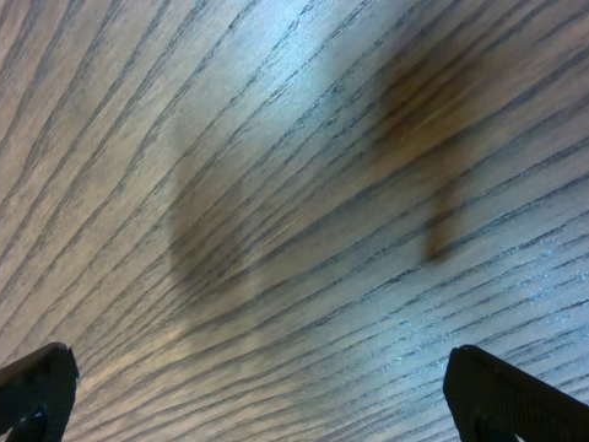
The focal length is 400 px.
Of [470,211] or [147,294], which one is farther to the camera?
[147,294]

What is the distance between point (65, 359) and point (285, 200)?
0.071m

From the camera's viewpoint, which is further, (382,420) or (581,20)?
(382,420)

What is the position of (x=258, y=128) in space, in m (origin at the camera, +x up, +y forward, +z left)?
(0.027, 0.114, 0.011)

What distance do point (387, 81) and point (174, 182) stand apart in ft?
0.228

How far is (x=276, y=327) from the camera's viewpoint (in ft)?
0.456

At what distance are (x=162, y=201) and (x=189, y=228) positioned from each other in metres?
0.013

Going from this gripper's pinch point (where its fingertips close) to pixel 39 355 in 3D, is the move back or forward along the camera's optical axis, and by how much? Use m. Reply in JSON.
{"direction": "back", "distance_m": 0.017}

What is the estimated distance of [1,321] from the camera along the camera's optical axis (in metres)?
0.167

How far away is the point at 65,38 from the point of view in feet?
0.373

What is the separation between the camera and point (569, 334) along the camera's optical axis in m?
0.121

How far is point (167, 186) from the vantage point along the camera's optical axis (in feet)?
0.414

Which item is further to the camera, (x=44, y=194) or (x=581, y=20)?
(x=44, y=194)

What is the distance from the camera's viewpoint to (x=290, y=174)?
11.7 centimetres

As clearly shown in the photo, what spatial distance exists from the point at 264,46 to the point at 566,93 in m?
0.074

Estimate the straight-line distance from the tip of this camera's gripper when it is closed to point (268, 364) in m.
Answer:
0.054

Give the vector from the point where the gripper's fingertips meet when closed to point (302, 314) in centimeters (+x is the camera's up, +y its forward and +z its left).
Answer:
(0.3, 4.1, -1.1)

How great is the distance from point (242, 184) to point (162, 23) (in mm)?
50

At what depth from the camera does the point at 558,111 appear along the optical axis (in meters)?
0.100

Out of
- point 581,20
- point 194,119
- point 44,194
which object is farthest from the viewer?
point 44,194

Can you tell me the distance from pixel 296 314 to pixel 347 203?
0.044 metres

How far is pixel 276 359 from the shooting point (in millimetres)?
144

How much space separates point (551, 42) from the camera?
0.095 m

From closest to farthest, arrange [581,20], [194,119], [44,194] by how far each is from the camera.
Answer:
1. [581,20]
2. [194,119]
3. [44,194]

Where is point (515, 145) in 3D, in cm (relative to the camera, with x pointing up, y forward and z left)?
(1.9, 10.4, -5.5)

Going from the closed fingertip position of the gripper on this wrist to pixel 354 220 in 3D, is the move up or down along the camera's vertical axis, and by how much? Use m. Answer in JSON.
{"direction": "up", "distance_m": 0.035}

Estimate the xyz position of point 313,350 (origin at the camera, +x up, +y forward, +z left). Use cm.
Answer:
(-4.5, 14.0, -0.6)
